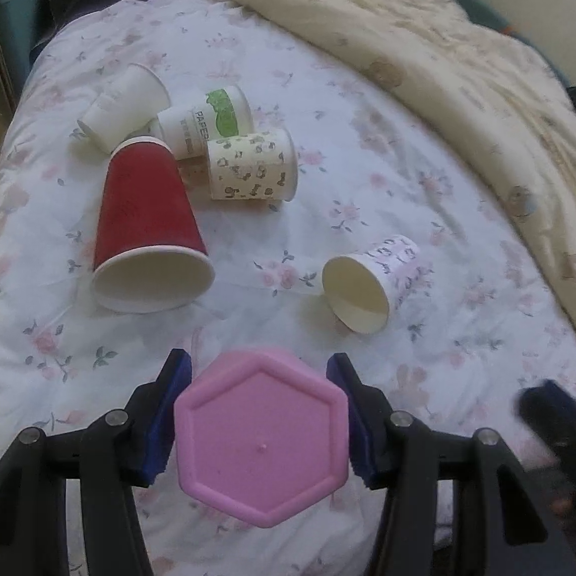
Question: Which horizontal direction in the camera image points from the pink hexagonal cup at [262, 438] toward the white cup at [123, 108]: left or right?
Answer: Left.

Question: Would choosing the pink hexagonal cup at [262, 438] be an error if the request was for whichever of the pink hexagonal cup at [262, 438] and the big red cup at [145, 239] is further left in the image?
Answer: Yes.

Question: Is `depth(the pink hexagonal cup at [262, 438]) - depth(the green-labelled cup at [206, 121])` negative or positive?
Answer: Negative.

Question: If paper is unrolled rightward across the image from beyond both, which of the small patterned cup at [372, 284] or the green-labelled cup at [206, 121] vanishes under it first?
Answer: The green-labelled cup.

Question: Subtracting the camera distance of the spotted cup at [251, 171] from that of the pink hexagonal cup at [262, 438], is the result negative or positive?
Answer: Negative.

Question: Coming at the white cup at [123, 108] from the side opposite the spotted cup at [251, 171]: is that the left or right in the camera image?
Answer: Left.

